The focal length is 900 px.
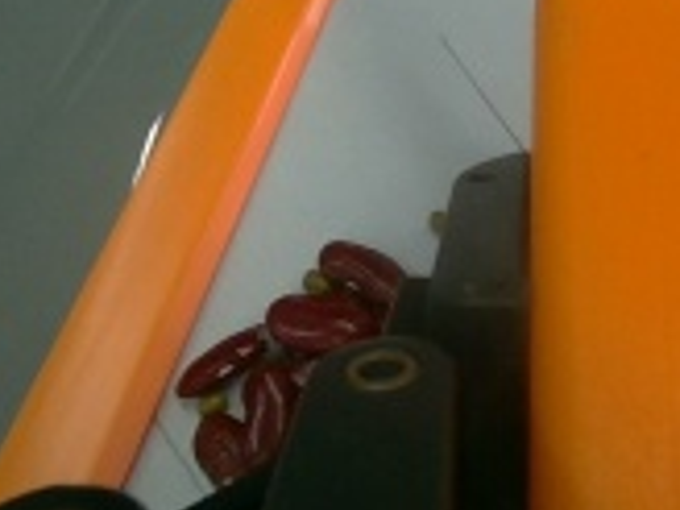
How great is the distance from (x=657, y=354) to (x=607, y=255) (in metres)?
0.010

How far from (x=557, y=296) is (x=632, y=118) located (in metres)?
0.020

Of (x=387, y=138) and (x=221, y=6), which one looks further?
(x=221, y=6)

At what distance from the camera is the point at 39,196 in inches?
6.89

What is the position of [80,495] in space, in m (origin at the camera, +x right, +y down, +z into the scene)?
(-0.017, 0.016, 0.069)

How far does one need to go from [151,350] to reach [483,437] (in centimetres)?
8.4

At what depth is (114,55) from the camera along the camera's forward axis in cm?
18.7

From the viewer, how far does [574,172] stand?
0.083 meters

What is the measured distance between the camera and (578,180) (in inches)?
3.22

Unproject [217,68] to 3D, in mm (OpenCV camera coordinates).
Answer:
(-22, -35, 174)

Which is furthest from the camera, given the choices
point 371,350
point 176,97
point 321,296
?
point 176,97

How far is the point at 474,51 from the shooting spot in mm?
171

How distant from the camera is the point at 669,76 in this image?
0.278 ft

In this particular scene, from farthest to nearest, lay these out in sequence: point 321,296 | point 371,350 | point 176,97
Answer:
1. point 176,97
2. point 321,296
3. point 371,350

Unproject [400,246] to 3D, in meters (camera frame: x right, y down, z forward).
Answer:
(0.011, -0.001, 0.156)

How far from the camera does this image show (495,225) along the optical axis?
0.297ft

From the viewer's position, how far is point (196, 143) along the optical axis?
0.167 meters

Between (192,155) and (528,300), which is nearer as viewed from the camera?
(528,300)

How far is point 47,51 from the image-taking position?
7.48 inches

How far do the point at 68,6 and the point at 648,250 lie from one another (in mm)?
152

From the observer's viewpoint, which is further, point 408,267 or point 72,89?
point 72,89

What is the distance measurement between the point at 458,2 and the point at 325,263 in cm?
6.3
